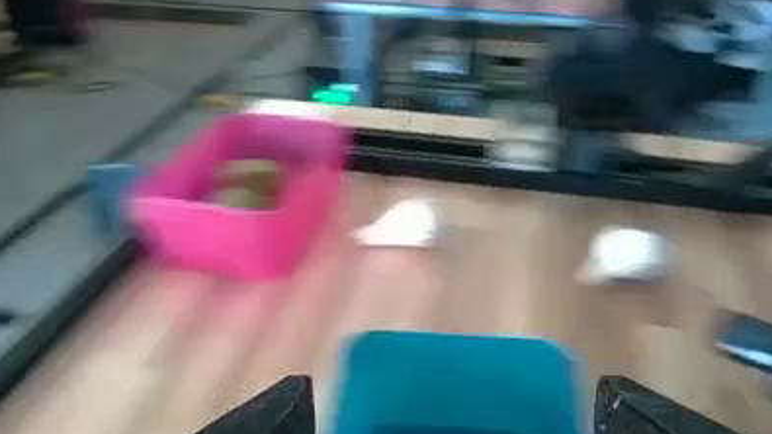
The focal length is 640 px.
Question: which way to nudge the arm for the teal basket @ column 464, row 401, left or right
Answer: Looks like right.

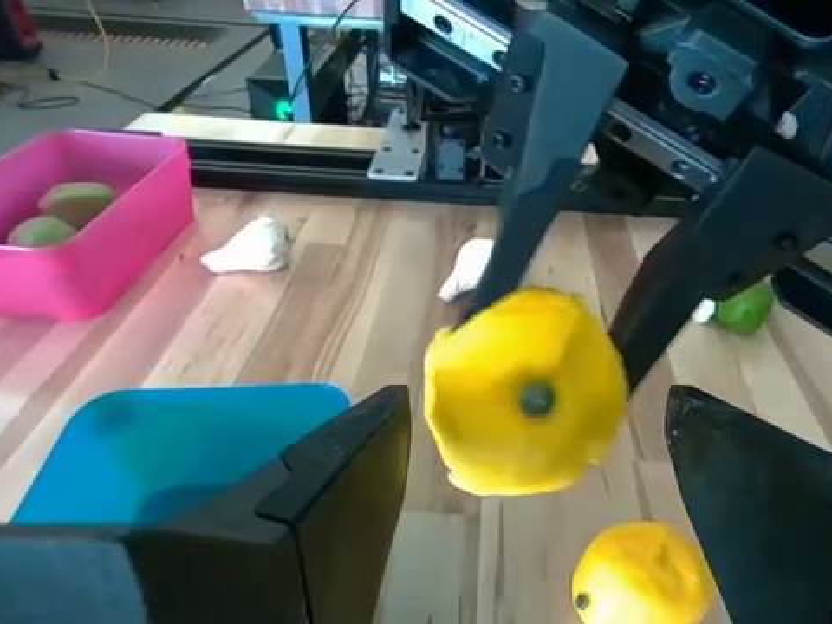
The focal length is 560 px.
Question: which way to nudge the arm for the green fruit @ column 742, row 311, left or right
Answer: Looks like right.

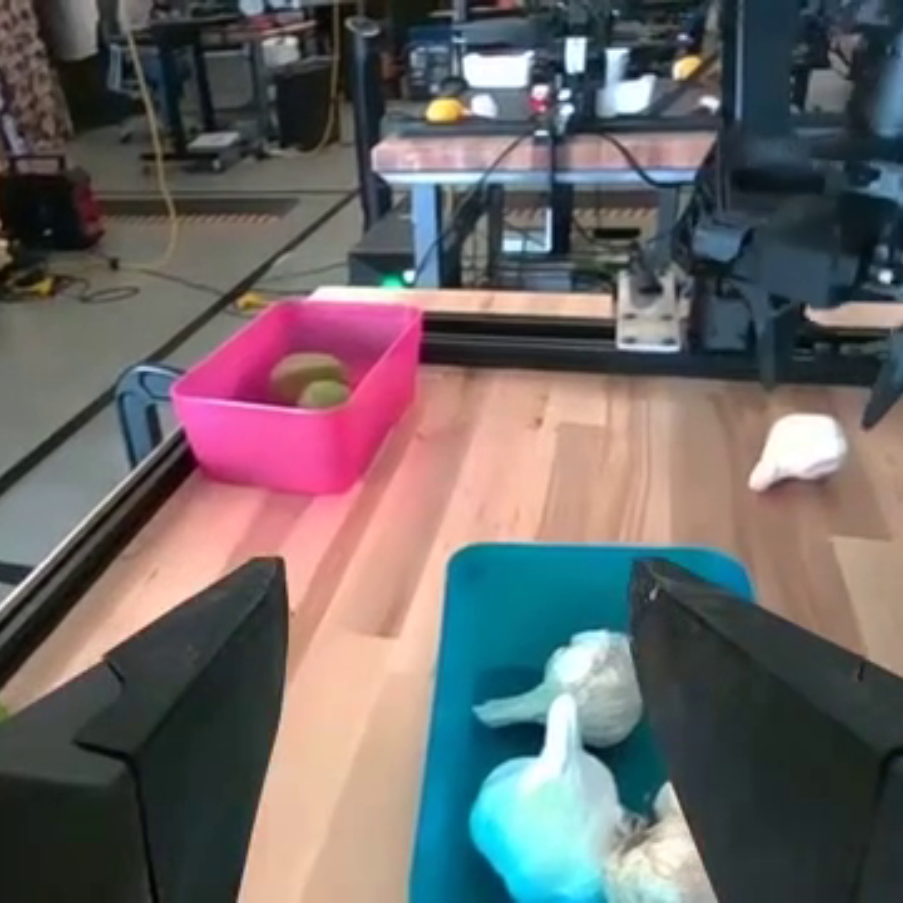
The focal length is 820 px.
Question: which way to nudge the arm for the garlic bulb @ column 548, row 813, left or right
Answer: Looks like right.

